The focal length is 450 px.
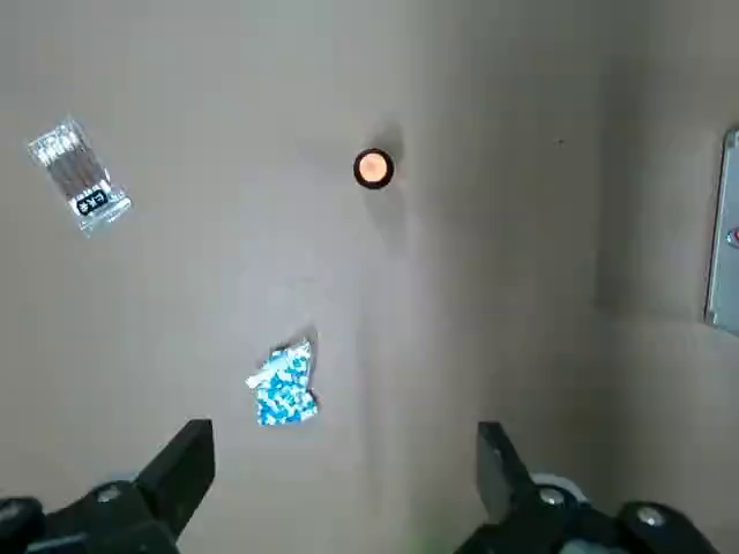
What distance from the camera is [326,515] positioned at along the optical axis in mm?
662

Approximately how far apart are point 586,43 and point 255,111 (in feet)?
1.334

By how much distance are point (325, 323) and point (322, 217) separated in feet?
0.464

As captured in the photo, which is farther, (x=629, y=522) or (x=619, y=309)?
(x=619, y=309)

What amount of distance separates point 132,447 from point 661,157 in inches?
32.14

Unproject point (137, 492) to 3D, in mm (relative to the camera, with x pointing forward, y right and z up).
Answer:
(100, -53, -47)

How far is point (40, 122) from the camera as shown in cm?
55.7

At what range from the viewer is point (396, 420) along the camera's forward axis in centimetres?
63.0

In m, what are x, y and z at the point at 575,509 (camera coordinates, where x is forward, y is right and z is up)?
(0.092, 0.042, -0.047)

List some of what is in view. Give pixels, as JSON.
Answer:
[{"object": "case", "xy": [724, 242]}]

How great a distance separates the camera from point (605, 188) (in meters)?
0.563

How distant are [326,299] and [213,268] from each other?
0.155 meters

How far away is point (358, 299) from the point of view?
596 millimetres

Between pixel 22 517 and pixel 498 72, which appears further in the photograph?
pixel 498 72

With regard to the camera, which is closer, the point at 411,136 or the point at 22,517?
the point at 22,517

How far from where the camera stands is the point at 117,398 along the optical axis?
630 mm

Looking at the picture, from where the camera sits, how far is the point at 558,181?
22.15 inches

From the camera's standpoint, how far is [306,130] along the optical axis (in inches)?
21.83
